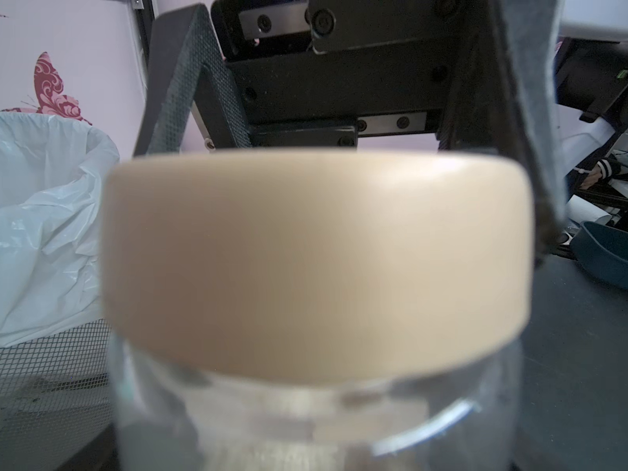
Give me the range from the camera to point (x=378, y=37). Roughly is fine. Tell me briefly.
It's about 9cm away.
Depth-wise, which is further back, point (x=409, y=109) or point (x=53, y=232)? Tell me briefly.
Point (x=53, y=232) is the more distant one.
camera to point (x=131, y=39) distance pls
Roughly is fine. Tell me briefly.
About 63cm.
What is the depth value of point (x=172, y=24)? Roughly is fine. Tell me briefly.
About 8cm from the camera.
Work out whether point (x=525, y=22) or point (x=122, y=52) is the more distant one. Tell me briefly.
Point (x=122, y=52) sits farther back.
